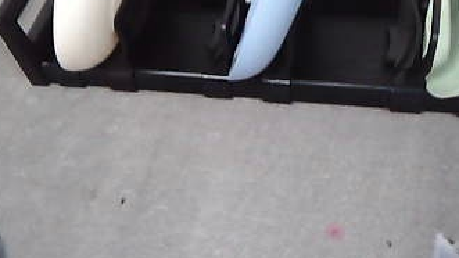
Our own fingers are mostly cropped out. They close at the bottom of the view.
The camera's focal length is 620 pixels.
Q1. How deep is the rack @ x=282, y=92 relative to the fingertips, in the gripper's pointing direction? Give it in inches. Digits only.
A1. 14

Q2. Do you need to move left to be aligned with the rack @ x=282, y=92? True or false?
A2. false

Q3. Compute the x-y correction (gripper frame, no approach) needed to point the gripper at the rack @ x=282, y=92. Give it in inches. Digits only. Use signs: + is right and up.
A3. 2, -3

